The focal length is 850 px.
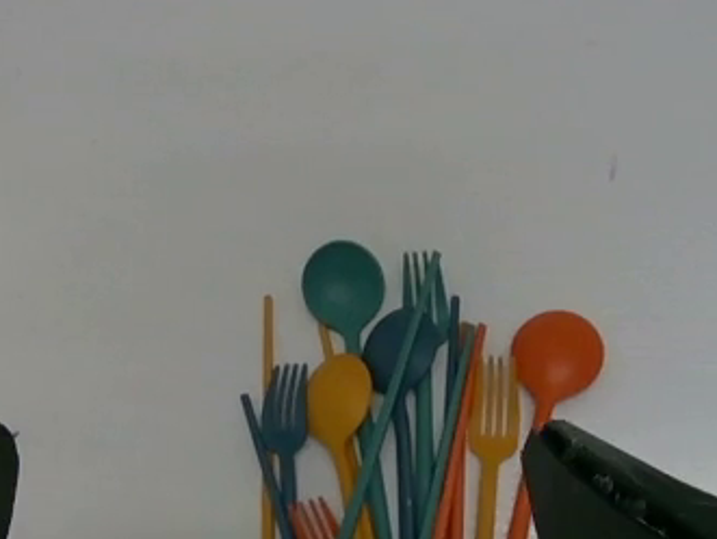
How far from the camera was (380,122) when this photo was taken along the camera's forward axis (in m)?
0.465

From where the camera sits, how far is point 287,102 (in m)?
0.483

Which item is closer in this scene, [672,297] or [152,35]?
[672,297]

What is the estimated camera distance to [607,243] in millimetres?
417

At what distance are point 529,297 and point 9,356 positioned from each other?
28.8cm

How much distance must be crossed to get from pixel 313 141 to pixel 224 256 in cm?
8.0

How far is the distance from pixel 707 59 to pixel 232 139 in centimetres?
24.7

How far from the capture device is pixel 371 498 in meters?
0.393

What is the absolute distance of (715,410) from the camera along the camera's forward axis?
0.381 meters

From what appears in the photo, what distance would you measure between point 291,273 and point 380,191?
0.063 metres

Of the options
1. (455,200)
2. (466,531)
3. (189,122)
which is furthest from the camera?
(189,122)

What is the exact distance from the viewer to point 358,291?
0.427 metres

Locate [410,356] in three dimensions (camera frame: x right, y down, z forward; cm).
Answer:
(2.4, 4.1, 40.2)

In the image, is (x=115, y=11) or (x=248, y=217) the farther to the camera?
(x=115, y=11)

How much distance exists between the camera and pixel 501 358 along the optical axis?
40.8 cm

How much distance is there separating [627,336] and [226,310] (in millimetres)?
199

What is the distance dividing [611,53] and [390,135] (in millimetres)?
118

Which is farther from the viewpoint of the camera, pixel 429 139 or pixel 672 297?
pixel 429 139

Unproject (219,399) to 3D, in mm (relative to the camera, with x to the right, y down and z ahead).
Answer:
(-72, 67, 434)

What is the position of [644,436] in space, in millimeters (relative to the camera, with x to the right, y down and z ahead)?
(125, 74, 384)

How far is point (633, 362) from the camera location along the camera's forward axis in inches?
15.57

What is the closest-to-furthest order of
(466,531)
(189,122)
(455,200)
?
1. (466,531)
2. (455,200)
3. (189,122)

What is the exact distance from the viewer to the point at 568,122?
44.1 centimetres
